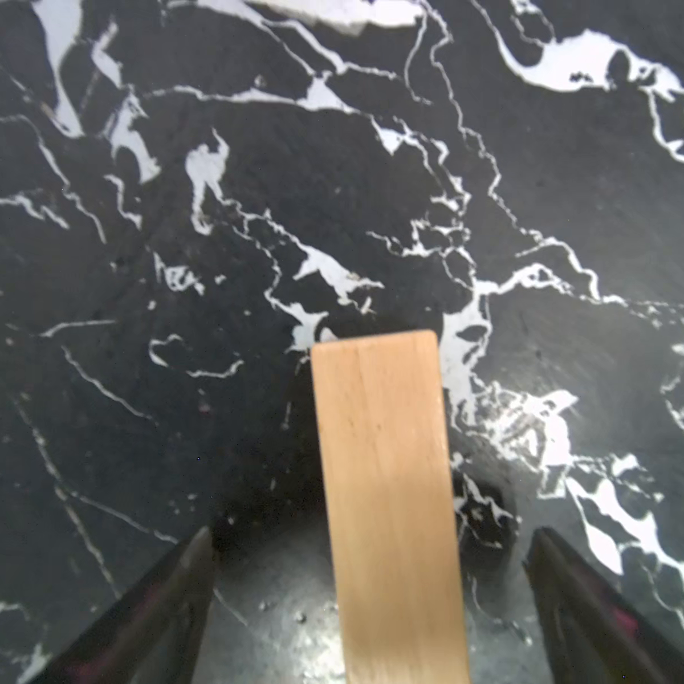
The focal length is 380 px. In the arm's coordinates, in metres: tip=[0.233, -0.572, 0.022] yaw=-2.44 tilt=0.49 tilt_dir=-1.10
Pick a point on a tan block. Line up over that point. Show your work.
Tan block: at (387, 475)
Going straight down, the gripper lands at: (378, 551)
Error right in the picture ≈ 0.000 m
Error up in the picture ≈ 0.021 m
Picture right, in the arm's axes = (cos(yaw), sin(yaw)) = (cos(-2.44), sin(-2.44)) = (-0.764, -0.645)
Picture up, in the arm's axes = (-sin(yaw), cos(yaw)) = (0.645, -0.764)
Move = error right * picture right + error up * picture up = 0.000 * (-0.764, -0.645) + 0.021 * (0.645, -0.764) = (0.014, -0.016) m
Goal = tip + move = (0.233, -0.572) + (0.014, -0.016) = (0.247, -0.588) m
Length of the move = sqrt(0.014^2 + (-0.016)^2) = 0.021 m
Lined up already (within 0.02 m)? 0.021 >= 0.02, so no
